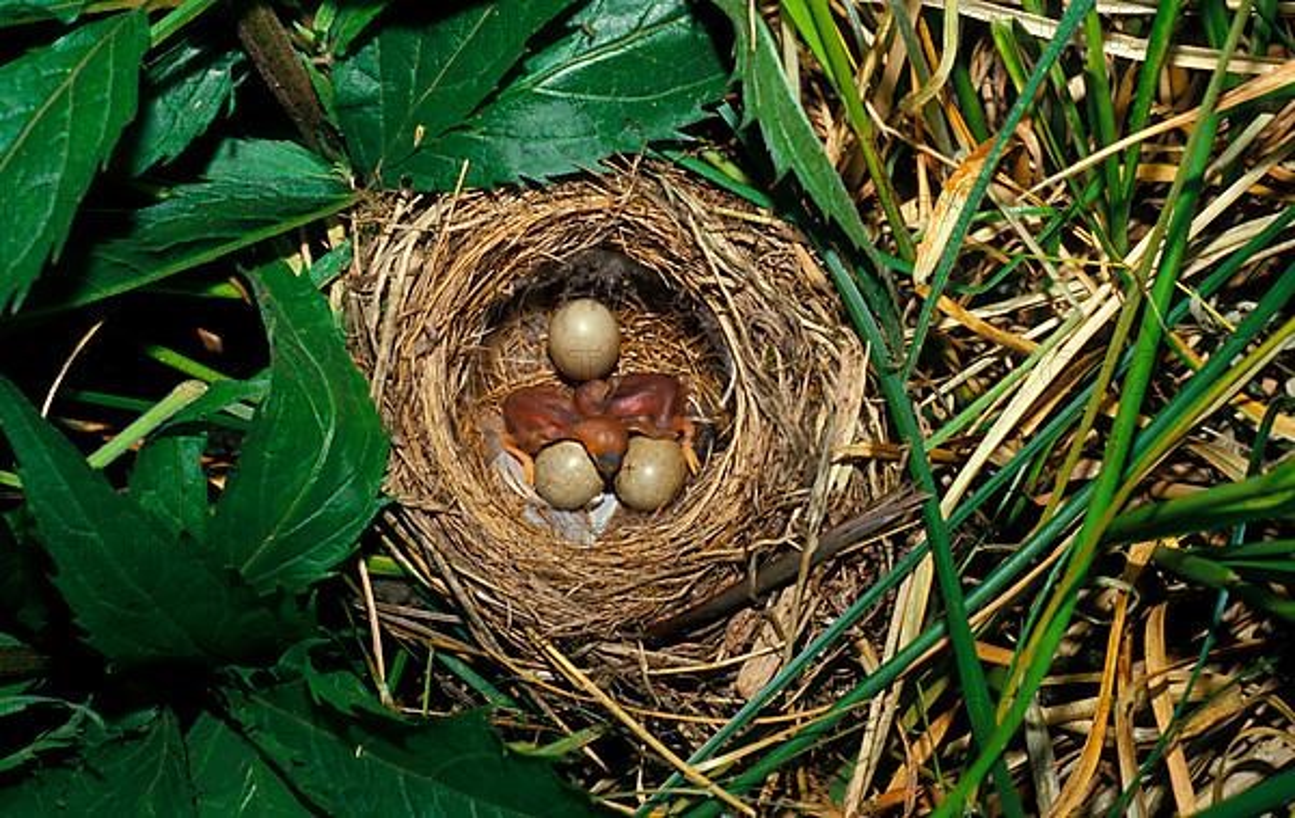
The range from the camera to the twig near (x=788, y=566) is 0.526 m.
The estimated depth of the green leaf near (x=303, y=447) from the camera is 0.500 m.
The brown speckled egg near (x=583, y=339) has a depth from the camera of 0.611 m.
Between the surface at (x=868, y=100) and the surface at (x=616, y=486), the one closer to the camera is the surface at (x=868, y=100).
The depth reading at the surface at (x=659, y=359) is 0.637 m.
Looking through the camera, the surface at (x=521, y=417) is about 0.621 m away.
